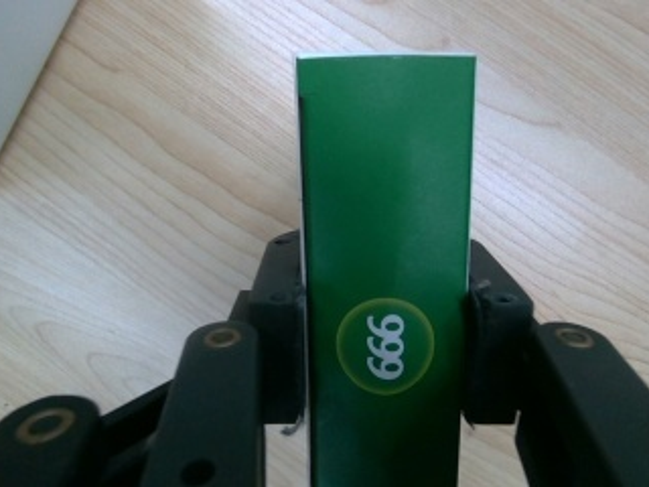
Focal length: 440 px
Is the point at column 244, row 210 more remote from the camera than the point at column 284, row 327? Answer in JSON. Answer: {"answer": true}
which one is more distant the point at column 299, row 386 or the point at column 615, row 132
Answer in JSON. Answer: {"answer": "point at column 615, row 132"}
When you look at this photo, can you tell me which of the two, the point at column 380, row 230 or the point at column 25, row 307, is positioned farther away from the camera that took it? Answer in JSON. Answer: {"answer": "point at column 25, row 307"}
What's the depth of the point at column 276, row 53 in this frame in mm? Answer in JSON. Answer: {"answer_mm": 200}
